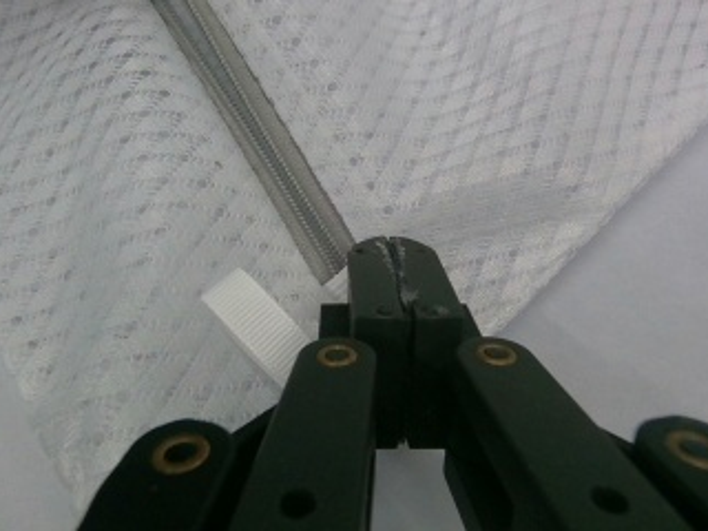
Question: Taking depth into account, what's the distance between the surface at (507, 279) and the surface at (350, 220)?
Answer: 0.041 m

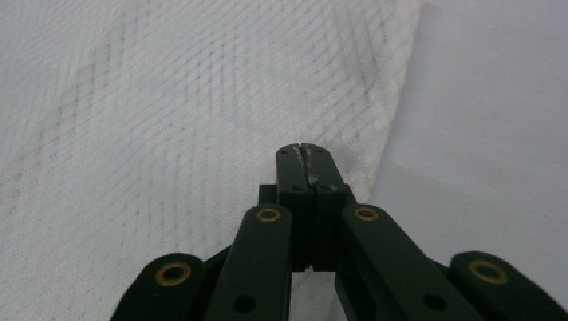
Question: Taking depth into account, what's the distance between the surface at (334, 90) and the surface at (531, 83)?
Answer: 0.077 m

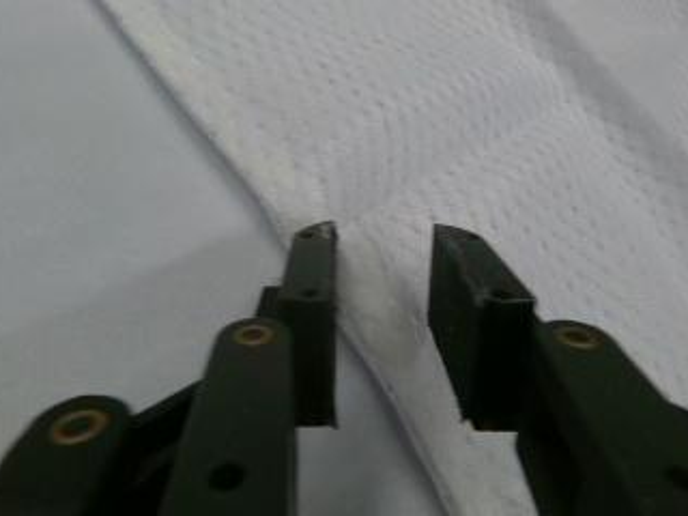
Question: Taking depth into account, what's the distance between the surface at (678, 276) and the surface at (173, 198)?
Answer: 0.167 m

